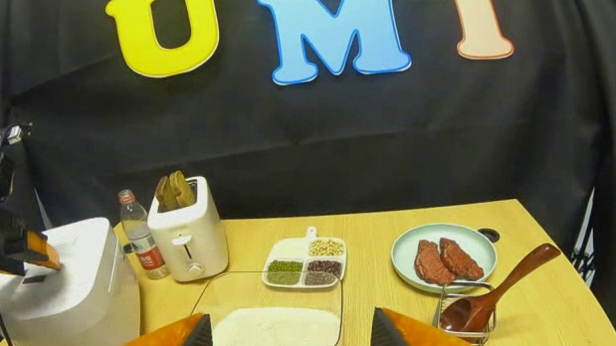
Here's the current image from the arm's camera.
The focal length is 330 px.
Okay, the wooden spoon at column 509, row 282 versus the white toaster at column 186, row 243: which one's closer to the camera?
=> The wooden spoon
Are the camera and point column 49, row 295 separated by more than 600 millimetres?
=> No
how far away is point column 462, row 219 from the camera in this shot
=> 667 millimetres
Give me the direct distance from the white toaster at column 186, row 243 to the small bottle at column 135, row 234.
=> 122 millimetres
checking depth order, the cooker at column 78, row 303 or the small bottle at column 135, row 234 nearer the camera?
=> The cooker
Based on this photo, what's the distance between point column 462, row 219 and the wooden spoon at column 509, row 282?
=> 381 millimetres
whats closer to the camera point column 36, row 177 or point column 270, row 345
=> Point column 270, row 345
